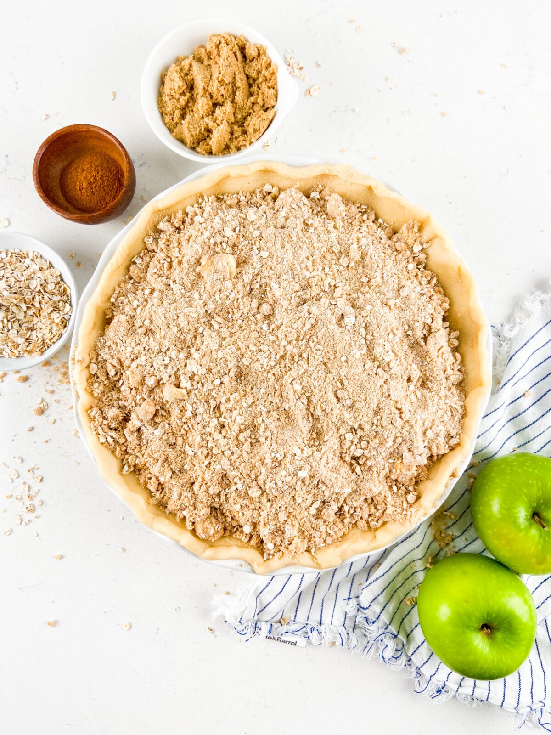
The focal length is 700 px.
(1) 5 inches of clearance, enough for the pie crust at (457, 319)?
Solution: Nope.
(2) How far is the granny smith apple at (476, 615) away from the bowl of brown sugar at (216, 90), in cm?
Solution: Roughly 36.5 centimetres in a straight line.
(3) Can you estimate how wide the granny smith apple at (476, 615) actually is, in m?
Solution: I'd put it at 0.080 metres.
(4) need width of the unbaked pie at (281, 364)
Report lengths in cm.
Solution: 24.8 centimetres or so.
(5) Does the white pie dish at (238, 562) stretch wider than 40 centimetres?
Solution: Nope.
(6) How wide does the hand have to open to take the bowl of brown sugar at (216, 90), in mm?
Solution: Best guess: 92 millimetres.
